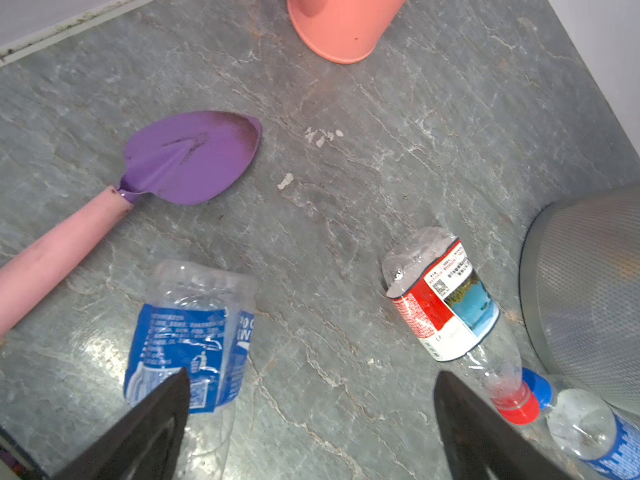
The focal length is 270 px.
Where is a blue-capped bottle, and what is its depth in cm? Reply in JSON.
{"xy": [618, 445], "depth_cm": 23.3}
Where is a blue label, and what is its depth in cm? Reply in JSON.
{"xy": [178, 337], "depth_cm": 13.7}
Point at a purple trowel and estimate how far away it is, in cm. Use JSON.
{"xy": [186, 155], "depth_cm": 18.1}
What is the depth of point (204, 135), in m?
0.193
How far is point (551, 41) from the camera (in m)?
0.376
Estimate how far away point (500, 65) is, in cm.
33.4
